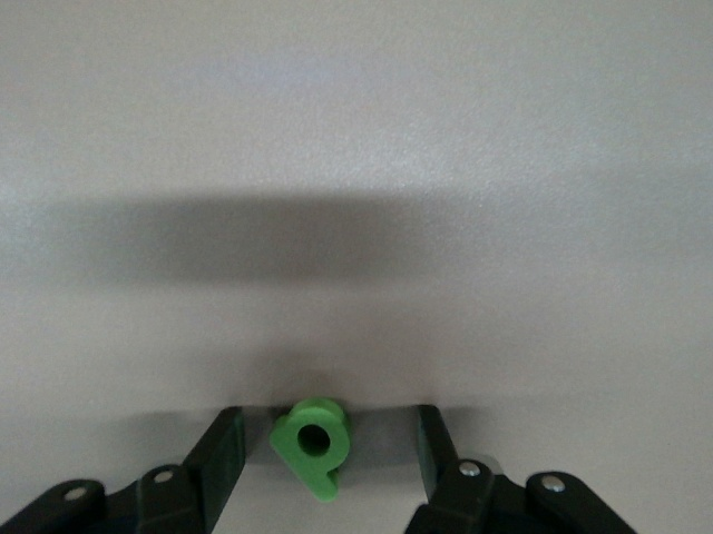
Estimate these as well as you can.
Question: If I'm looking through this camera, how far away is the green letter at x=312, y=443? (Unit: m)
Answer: ~0.147 m

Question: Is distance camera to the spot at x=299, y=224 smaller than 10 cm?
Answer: no

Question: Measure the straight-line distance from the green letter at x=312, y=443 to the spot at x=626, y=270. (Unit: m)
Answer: ~0.120 m

